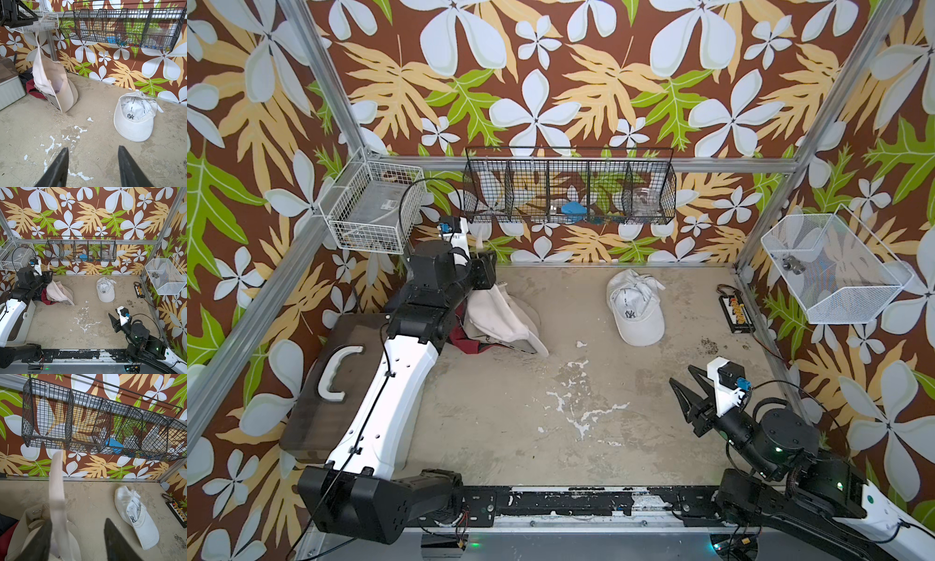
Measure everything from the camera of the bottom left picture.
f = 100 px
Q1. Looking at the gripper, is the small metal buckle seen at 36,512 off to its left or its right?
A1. Left.

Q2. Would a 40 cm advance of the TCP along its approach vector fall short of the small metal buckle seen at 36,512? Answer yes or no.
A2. No.

